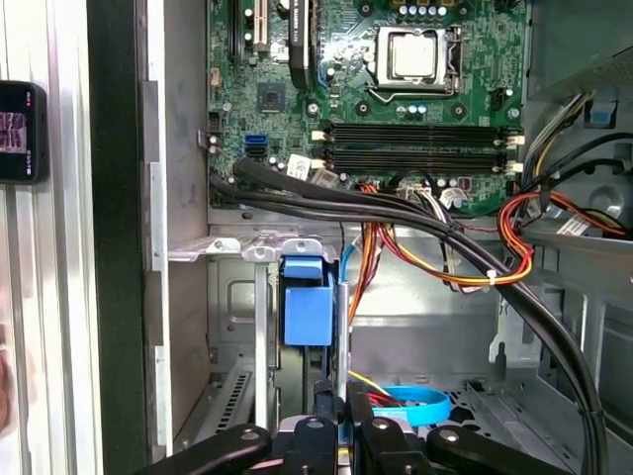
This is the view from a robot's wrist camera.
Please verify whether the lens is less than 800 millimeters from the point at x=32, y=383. Yes
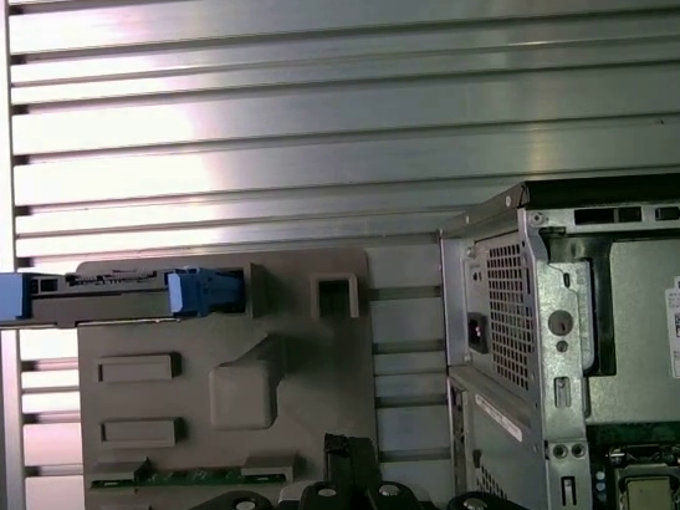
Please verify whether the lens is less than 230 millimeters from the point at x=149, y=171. No
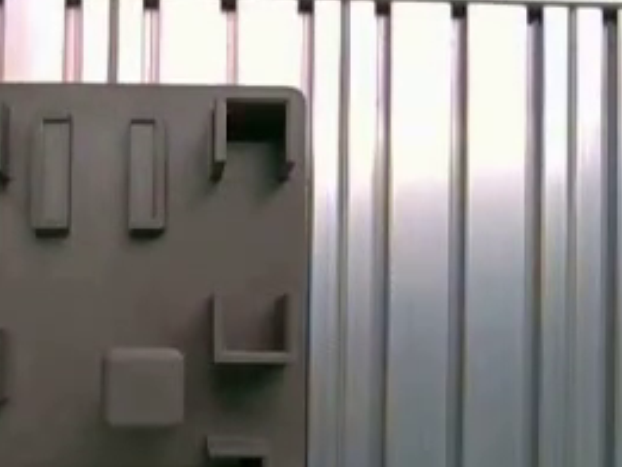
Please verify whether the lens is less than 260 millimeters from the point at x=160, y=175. No
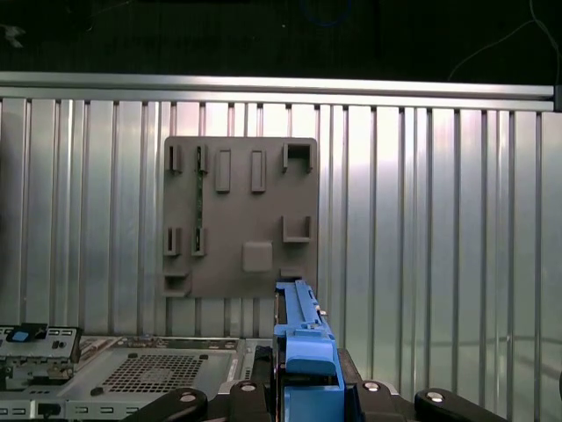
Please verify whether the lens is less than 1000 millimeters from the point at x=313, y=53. No
